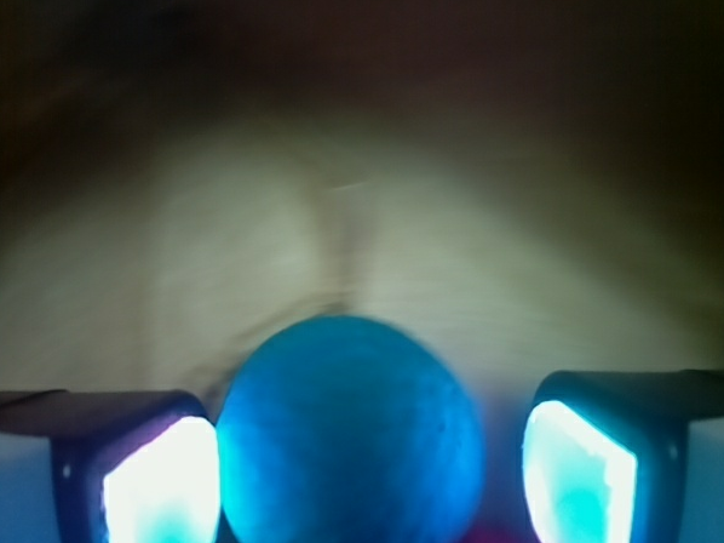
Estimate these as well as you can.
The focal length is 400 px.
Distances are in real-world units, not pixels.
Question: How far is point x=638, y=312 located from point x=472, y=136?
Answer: 5.9 cm.

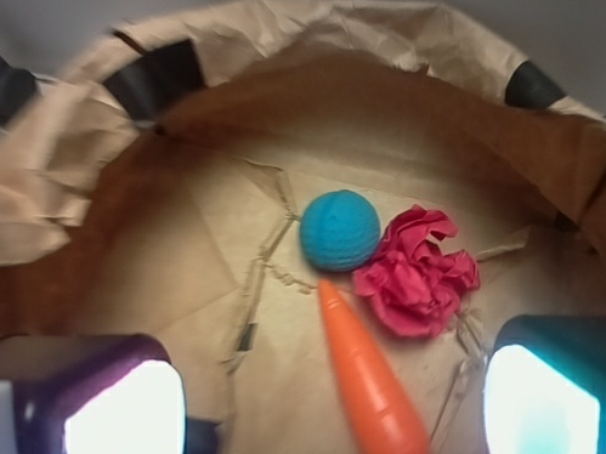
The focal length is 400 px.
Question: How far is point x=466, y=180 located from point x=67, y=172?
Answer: 20.5 cm.

